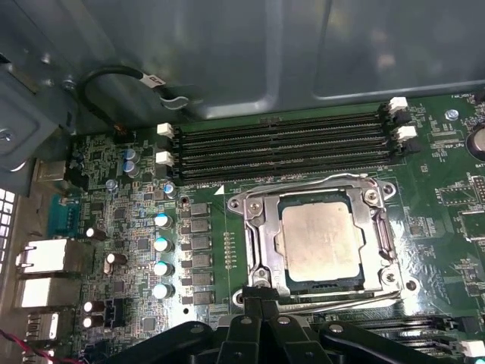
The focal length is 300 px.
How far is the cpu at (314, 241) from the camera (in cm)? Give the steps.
Physical size ~ 4.5 cm
Edge pixels: (284, 245), (361, 237)
Size in pixels = sqrt((361 - 284)**2 + (245 - 237)**2) = 77 px
Depth = focal length * physical size / size in pixels = 300 * 4.5 / 77 = 17.5 cm
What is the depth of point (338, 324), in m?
0.108
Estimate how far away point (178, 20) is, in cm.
14.0
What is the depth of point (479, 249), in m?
0.169
